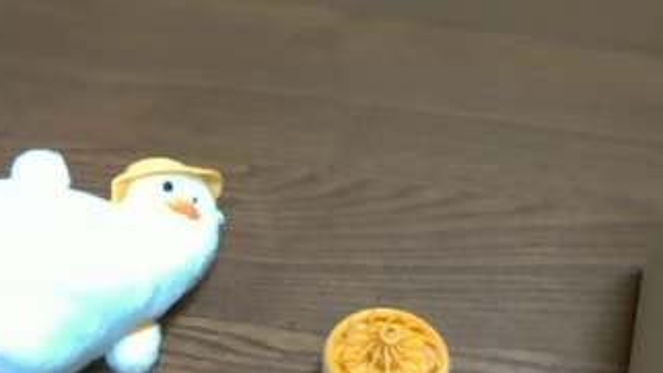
**Question:** How far into the scene is the spot at pixel <423, 89>, counting from the camera?
**Answer:** 19.6 inches.

**Question:** How much distance separates the camera from the spot at pixel <27, 93>?
**Answer:** 17.9 inches.

**Question:** The spot at pixel <600, 132> — depth?
**Answer:** 18.5 inches.

**Question:** Given the spot at pixel <585, 56> and the spot at pixel <48, 355>, return the one farther from the camera.
**Answer:** The spot at pixel <585, 56>.

**Question:** For this image, determine the depth of the spot at pixel <248, 9>.
**Answer:** 23.1 inches.

